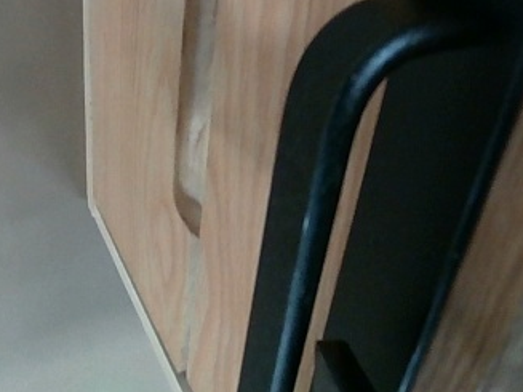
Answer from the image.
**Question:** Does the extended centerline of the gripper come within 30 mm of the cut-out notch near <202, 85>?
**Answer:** no

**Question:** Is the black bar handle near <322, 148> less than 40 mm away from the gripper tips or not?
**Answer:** no

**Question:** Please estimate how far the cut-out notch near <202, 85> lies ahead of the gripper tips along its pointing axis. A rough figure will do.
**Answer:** Estimated 78 mm.

